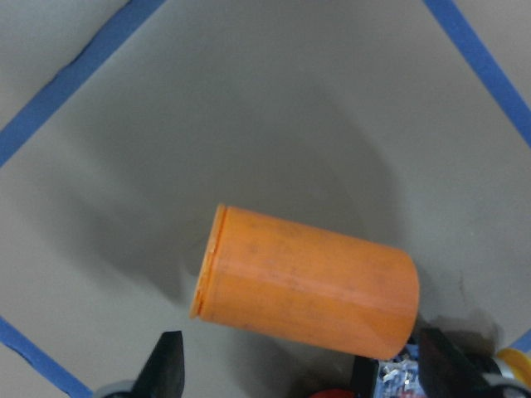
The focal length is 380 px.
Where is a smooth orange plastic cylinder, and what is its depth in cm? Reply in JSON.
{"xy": [308, 282], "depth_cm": 13.7}
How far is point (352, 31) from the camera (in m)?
0.162
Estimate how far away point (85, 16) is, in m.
0.154
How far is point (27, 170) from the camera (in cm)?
16.4
